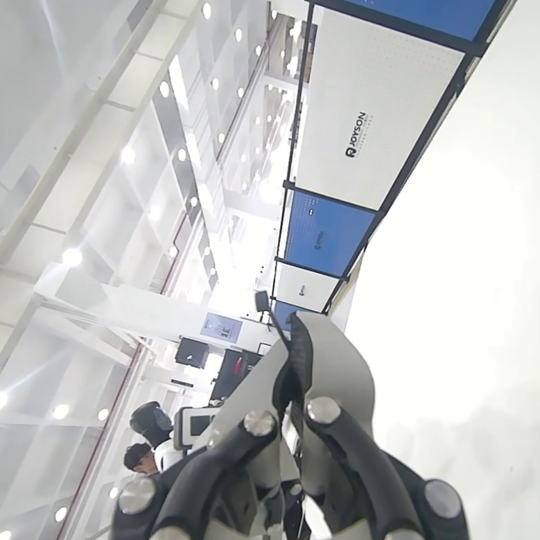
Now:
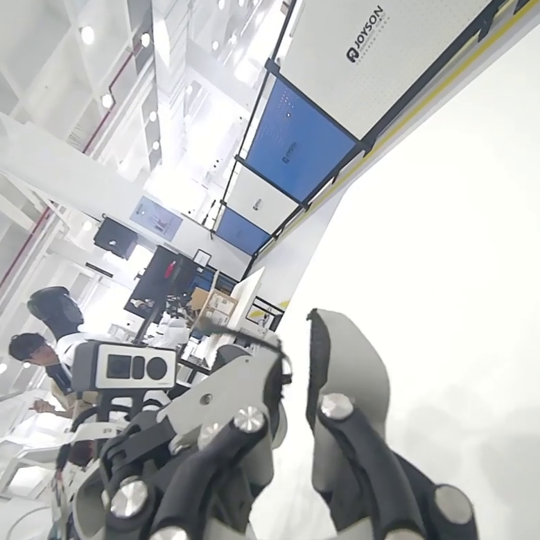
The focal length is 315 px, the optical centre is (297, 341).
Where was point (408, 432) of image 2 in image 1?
[448, 426]
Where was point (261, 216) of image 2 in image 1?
[308, 299]
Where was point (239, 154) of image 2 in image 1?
[278, 256]
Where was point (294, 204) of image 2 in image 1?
[335, 280]
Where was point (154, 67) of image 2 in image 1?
[202, 217]
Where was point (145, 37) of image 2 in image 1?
[193, 199]
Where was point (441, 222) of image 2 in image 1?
[434, 243]
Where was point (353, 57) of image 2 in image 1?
[351, 154]
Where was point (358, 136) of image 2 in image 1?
[376, 208]
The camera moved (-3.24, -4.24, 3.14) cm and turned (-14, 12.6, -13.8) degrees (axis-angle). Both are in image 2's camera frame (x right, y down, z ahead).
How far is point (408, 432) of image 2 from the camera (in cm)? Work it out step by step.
Same point in image 1: (448, 426)
Lens distortion: small
Without the rotation = (448, 426) rotated by (14, -12.6, 13.8) degrees = (353, 366)
Shift in y = 366 - 432 = -66 px
Pixels from centre = 366 - 341 = 25 px
Depth = (focal length * move down - pixels from centre * move ahead) / shift = (315 * (-4.24) - 25 * 3.14) / (-66) = (-1335.6 - 78.5) / (-66) = -1414.1 / (-66) = 21.4 cm
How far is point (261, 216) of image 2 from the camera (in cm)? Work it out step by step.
Same point in image 1: (308, 299)
Lens distortion: small
Without the rotation = (308, 299) rotated by (14, -12.6, 13.8) degrees = (257, 211)
Shift in y = 211 - 216 = -5 px, too small to triangulate
Depth: about 443.7 cm
